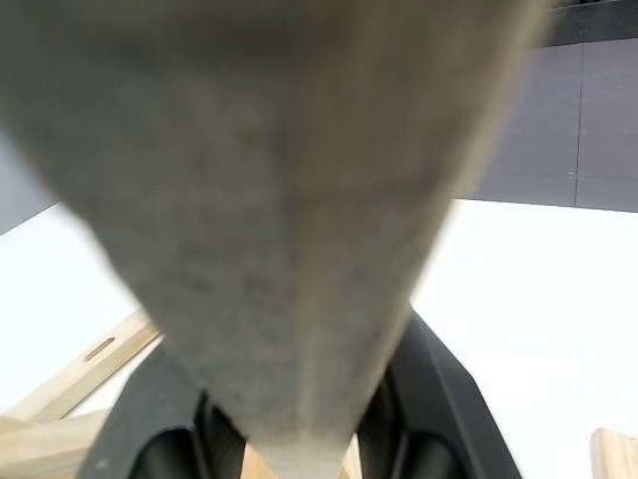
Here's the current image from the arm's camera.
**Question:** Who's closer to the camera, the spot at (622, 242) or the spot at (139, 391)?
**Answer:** spot at (139, 391)

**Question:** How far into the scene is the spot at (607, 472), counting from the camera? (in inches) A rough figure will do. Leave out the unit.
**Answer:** 7

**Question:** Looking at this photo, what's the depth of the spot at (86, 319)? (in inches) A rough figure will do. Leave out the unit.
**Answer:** 15

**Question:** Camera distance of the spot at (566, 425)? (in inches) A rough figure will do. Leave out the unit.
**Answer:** 8

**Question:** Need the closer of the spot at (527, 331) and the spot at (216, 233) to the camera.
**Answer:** spot at (216, 233)

